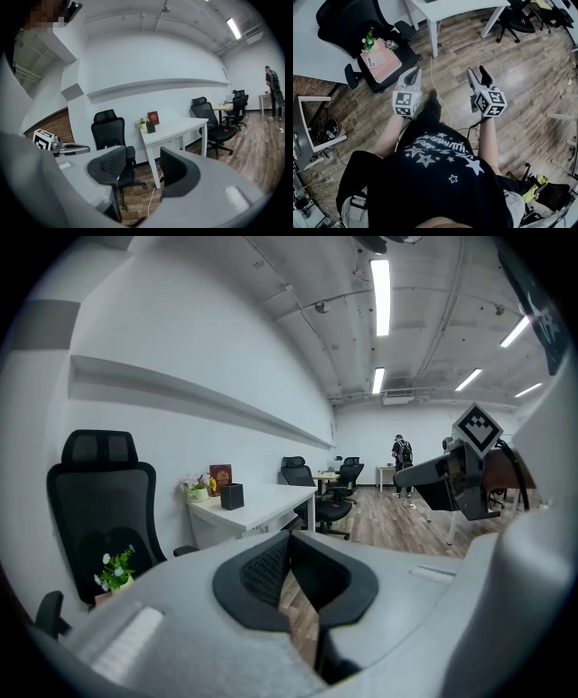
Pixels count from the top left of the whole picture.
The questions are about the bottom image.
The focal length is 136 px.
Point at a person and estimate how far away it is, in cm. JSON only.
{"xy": [402, 453], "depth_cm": 320.7}
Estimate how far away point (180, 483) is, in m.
0.73
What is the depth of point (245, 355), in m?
1.02
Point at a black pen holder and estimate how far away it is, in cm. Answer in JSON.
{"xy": [232, 497], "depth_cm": 61.8}
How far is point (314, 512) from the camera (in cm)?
113.5
